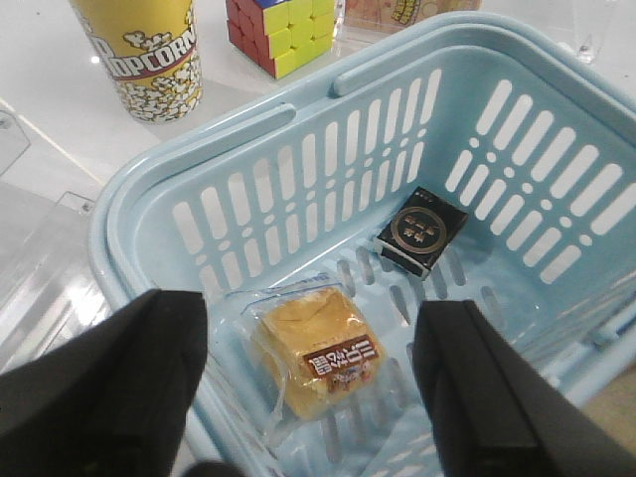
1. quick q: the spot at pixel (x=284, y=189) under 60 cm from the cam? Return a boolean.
true
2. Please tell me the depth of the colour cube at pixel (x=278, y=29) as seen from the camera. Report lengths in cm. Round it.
I'd say 51 cm.
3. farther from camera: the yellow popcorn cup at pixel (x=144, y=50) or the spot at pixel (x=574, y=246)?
The yellow popcorn cup at pixel (x=144, y=50) is further.
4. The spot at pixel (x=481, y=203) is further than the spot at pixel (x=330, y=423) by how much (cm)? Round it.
Around 6 cm, I think.
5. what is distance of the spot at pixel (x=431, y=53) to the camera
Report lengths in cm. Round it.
Roughly 34 cm from the viewpoint.
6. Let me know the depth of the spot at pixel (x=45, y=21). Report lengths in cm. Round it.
Depth: 61 cm.
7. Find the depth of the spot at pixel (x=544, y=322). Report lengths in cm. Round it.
The spot at pixel (x=544, y=322) sits about 41 cm away.
